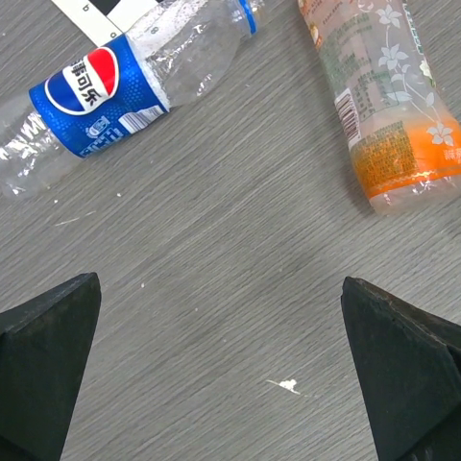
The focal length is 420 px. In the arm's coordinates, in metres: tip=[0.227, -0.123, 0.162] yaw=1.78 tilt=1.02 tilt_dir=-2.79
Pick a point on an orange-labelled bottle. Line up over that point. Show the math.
Orange-labelled bottle: at (395, 116)
Going straight down, the gripper lands at: (267, 284)
Error right in the picture ≈ 0.078 m
Error up in the picture ≈ 0.089 m
Picture right, in the arm's axes = (cos(yaw), sin(yaw)) = (cos(1.78), sin(1.78)) = (-0.208, 0.978)
Picture up, in the arm's axes = (-sin(yaw), cos(yaw)) = (-0.978, -0.208)
Move = error right × picture right + error up × picture up = 0.078 × (-0.208, 0.978) + 0.089 × (-0.978, -0.208) = (-0.103, 0.058) m
Goal = tip + move = (0.227, -0.123) + (-0.103, 0.058) = (0.124, -0.065) m
Length of the move = √((-0.103)² + 0.058²) = 0.118 m
Lined up to begin with (within 0.02 m)? 0.118 ≥ 0.02, so no
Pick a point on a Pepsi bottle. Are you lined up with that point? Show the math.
Pepsi bottle: at (99, 95)
Going straight down, the gripper lands at: (267, 284)
Error right in the picture ≈ -0.102 m
Error up in the picture ≈ 0.123 m
Picture right, in the arm's axes = (cos(yaw), sin(yaw)) = (cos(1.78), sin(1.78)) = (-0.208, 0.978)
Picture up, in the arm's axes = (-sin(yaw), cos(yaw)) = (-0.978, -0.208)
Move = error right × picture right + error up × picture up = -0.102 × (-0.208, 0.978) + 0.123 × (-0.978, -0.208) = (-0.099, -0.125) m
Goal = tip + move = (0.227, -0.123) + (-0.099, -0.125) = (0.128, -0.248) m
Length of the move = √((-0.099)² + (-0.125)²) = 0.159 m
Lined up (within 0.02 m)? 0.159 ≥ 0.02, so no
